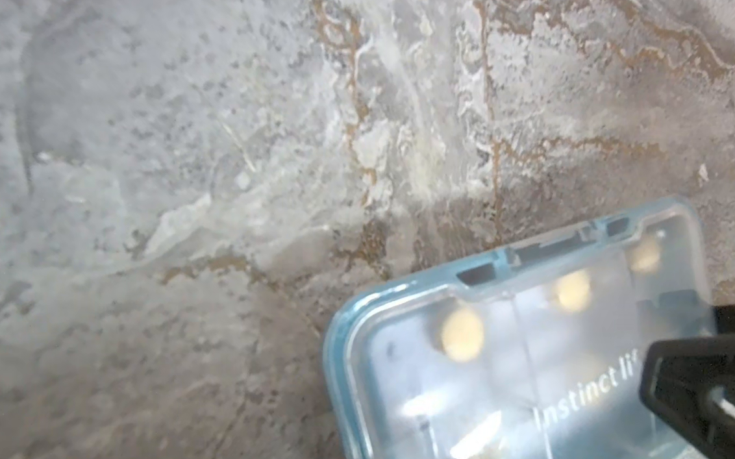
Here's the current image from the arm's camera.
- Which one is farther, camera-wise: pixel (x=32, y=43) or pixel (x=637, y=184)?
- pixel (x=637, y=184)
- Pick the nearer of pixel (x=500, y=188) and pixel (x=215, y=409).
- pixel (x=215, y=409)
- How far is it from pixel (x=32, y=43) over to pixel (x=113, y=111)?
- approximately 0.5 inches
- How far is pixel (x=31, y=318) from where the picture was taken?
- approximately 3.2 inches
- More than 8 inches between the camera and pixel (x=205, y=68)?
- nope
- depth of pixel (x=113, y=111)
- approximately 3.5 inches
